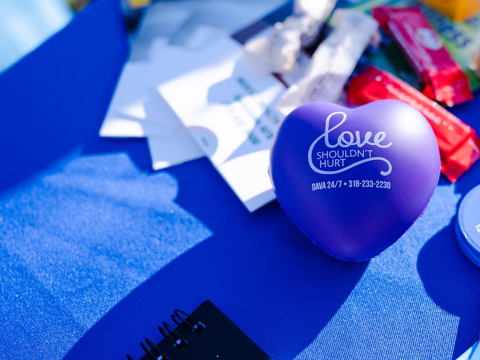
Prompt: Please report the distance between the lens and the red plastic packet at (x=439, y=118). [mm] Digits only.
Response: 297

